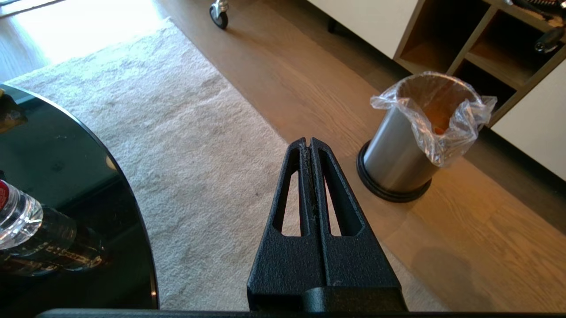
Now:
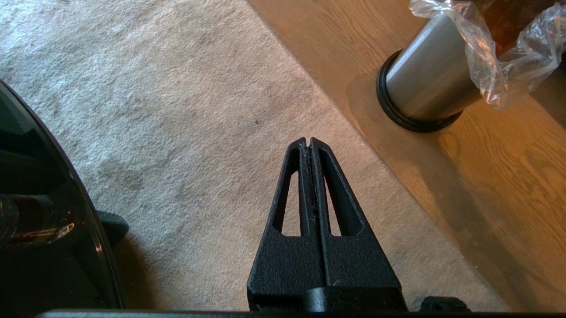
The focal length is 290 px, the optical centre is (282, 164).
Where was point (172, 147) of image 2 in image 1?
[182, 215]
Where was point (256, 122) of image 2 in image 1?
[257, 194]
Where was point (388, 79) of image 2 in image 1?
[365, 159]
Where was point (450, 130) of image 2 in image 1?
[423, 200]
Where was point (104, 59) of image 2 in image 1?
[134, 144]
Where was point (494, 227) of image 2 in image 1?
[477, 288]
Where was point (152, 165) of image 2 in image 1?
[162, 230]
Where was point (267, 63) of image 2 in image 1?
[267, 148]
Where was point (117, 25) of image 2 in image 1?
[148, 120]
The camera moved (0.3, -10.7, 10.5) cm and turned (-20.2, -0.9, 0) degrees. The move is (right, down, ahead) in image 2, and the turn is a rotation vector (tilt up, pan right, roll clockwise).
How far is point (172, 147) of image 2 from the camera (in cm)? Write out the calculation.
Same point in image 1: (182, 215)
Lens distortion: small
With the camera's turn undone = (182, 215) rotated by (20.2, 0.9, 0) degrees = (187, 112)
Shift in y = 112 - 147 = -35 px
Pixels from centre = 112 - 164 = -52 px
Depth = (focal length · move down - pixels from centre · move ahead) / shift = (290 · (-10.7) - (-52) · 10.5) / (-35) = (-3103 - (-546)) / (-35) = -2557 / (-35) = 73.1 cm
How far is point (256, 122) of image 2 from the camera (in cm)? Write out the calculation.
Same point in image 1: (257, 194)
Lens distortion: small
With the camera's turn undone = (257, 194) rotated by (20.2, 0.9, 0) degrees = (261, 90)
Shift in y = 90 - 122 = -32 px
Pixels from centre = 90 - 164 = -74 px
Depth = (focal length · move down - pixels from centre · move ahead) / shift = (290 · (-10.7) - (-74) · 10.5) / (-32) = (-3103 - (-777)) / (-32) = -2326 / (-32) = 72.7 cm
